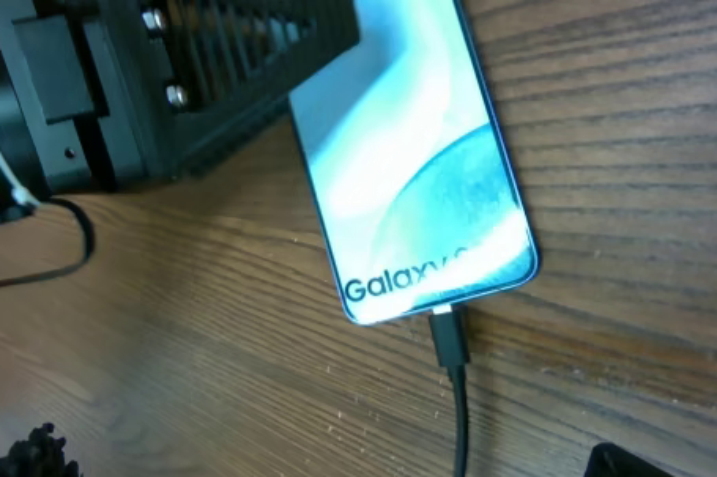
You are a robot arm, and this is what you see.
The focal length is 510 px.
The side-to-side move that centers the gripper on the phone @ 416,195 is 3.0 cm right.
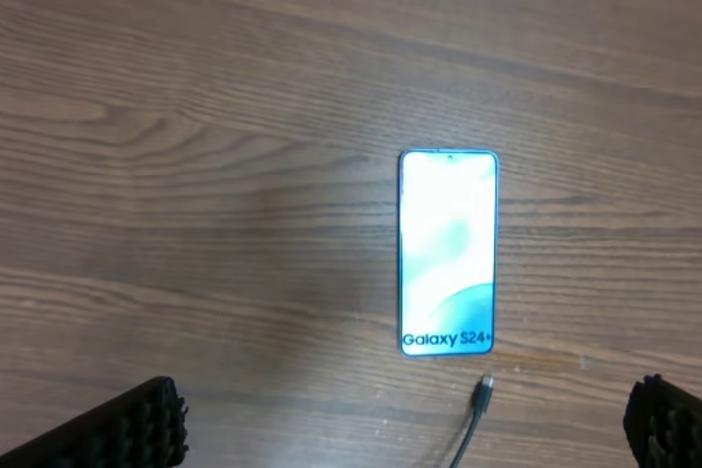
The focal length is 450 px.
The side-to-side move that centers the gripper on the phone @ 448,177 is 3.9 cm right.
